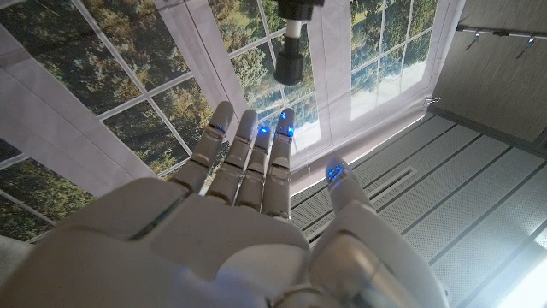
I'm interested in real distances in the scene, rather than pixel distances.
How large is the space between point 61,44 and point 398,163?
74.42 inches

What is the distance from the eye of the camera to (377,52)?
67.0 cm

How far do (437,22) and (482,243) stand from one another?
1203 millimetres

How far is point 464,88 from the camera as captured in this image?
163.8 centimetres

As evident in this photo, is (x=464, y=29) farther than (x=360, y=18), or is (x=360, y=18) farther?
(x=464, y=29)

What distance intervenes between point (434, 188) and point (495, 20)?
1.134m

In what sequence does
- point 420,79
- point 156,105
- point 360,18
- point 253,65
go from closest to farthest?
1. point 156,105
2. point 253,65
3. point 360,18
4. point 420,79

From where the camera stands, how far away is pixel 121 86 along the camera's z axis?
0.421 m

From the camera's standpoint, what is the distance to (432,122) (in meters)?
1.798

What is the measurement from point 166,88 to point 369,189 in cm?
147.9

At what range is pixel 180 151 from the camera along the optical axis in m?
0.560

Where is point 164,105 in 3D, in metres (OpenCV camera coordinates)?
(-0.282, -0.128, 0.478)

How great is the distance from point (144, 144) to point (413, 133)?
2.044 m

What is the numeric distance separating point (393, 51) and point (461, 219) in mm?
1189

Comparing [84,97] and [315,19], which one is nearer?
[84,97]

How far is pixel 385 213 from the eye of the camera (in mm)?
1361

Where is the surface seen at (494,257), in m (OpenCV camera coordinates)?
(1.239, 0.506, 1.089)

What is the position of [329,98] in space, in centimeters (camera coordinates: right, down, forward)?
(18.9, -20.6, 68.7)

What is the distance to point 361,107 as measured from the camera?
0.782 metres

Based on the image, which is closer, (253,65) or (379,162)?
(253,65)

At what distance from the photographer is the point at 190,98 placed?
1.626 feet

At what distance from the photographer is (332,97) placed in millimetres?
687

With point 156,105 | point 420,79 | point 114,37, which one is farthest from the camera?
point 420,79
